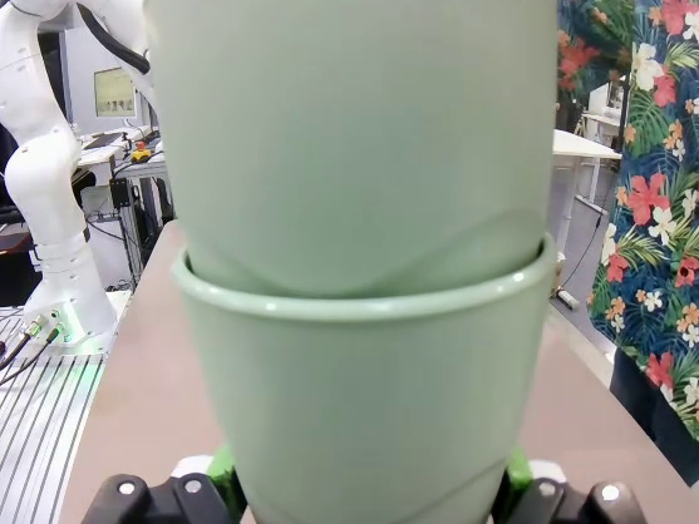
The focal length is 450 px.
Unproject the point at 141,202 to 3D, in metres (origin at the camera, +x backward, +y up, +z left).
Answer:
(-2.506, 0.370, 1.259)

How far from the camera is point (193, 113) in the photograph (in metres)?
0.06

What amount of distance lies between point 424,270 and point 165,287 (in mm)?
708

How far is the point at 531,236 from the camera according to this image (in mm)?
74

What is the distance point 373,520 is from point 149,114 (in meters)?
3.58

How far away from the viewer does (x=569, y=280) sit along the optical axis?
2648 mm

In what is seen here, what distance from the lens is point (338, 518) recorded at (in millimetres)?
84

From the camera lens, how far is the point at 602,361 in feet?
6.21

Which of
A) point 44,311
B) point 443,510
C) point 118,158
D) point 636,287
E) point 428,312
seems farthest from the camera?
point 118,158

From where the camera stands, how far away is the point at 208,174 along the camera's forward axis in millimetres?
67

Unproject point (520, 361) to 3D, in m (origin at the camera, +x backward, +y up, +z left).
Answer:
(-0.079, -0.019, -0.032)

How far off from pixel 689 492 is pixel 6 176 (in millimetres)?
1002

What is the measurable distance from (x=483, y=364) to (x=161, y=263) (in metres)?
0.80

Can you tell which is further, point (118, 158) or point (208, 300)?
point (118, 158)

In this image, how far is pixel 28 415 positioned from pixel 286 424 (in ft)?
2.52

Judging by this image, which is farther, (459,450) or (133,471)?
(133,471)

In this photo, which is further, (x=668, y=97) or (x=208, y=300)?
(x=668, y=97)

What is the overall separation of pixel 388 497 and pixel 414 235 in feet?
0.17

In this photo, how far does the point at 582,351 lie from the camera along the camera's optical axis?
197.2 cm

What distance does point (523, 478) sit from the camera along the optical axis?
100mm

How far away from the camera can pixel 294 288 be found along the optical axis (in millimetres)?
69

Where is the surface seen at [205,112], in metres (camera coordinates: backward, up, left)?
(-0.063, 0.023, 0.022)

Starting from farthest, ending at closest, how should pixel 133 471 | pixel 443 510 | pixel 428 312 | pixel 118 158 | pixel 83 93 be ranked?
pixel 83 93
pixel 118 158
pixel 133 471
pixel 443 510
pixel 428 312
